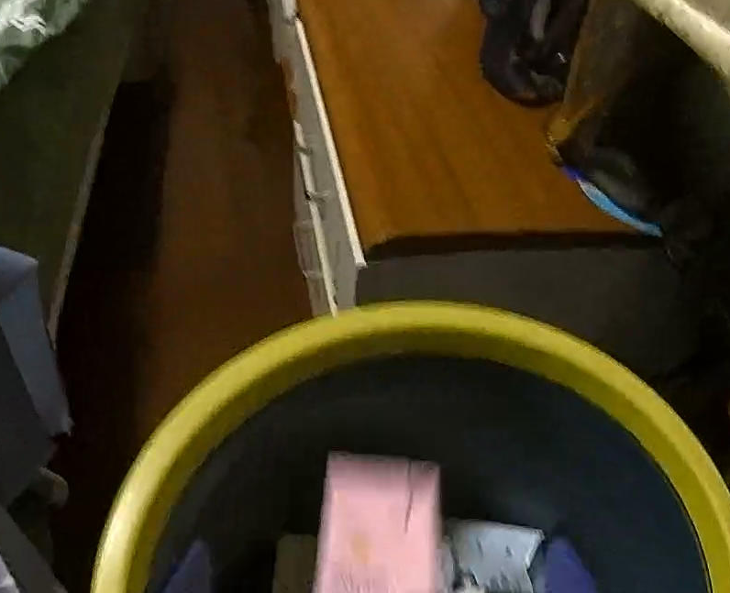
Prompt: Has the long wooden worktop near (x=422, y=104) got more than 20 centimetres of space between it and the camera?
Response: yes

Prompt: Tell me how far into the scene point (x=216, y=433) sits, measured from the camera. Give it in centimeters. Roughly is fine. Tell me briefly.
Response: 19 centimetres, roughly.

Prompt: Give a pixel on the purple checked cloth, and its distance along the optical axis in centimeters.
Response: I can't see the purple checked cloth here.

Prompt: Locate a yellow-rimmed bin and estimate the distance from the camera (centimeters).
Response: (x=729, y=525), 17 centimetres

